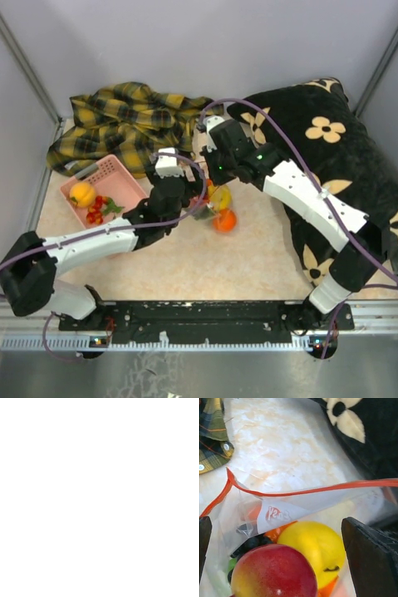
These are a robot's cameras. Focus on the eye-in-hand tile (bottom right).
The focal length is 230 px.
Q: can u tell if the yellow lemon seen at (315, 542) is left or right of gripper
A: Right
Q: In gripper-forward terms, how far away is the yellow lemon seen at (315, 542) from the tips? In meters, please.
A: 0.038 meters
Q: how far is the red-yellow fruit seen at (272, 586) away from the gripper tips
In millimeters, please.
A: 52 millimeters
